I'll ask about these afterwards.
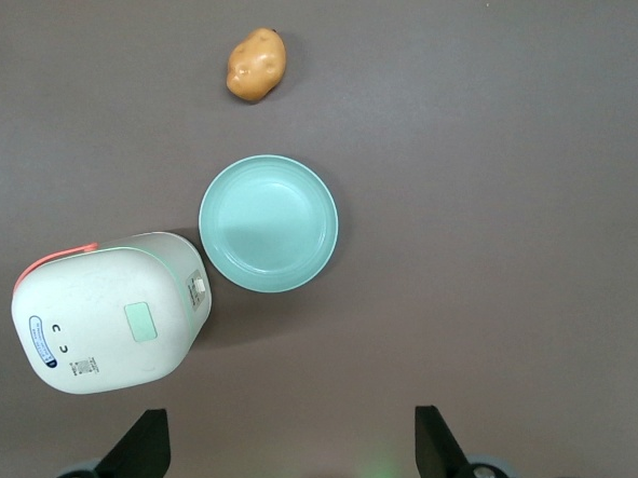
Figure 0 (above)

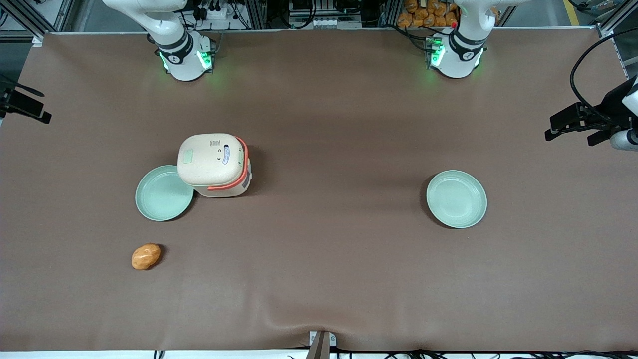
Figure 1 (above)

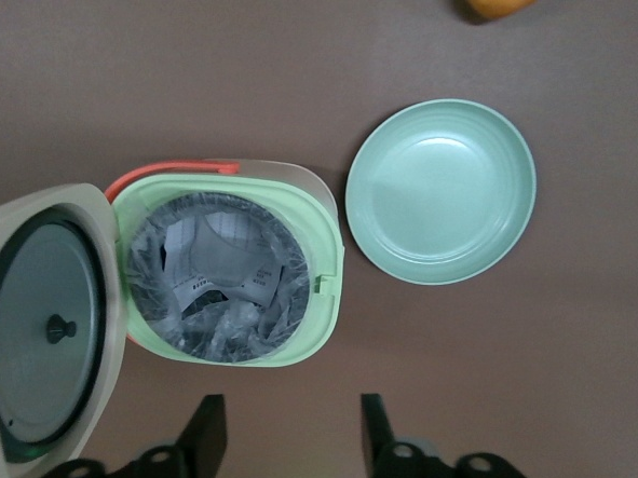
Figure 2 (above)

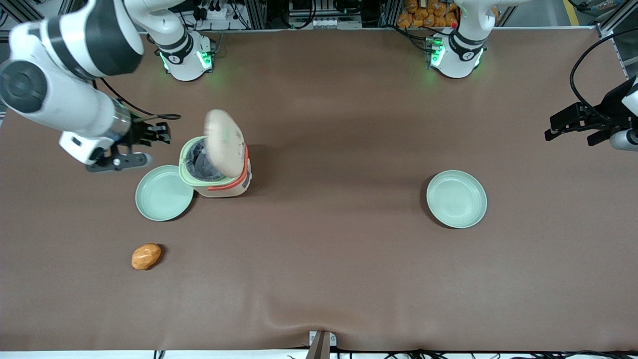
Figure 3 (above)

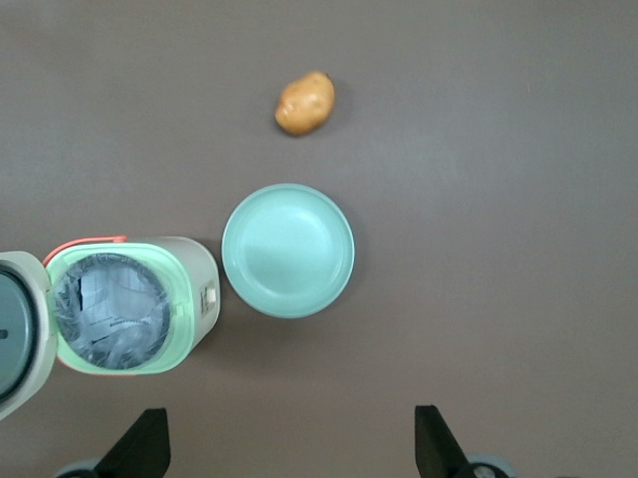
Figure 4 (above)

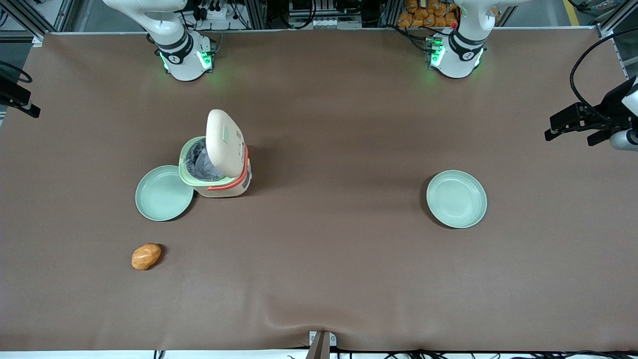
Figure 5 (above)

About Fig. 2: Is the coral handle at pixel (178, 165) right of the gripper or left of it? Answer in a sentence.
To line up with the coral handle at pixel (178, 165), the gripper must shift left.
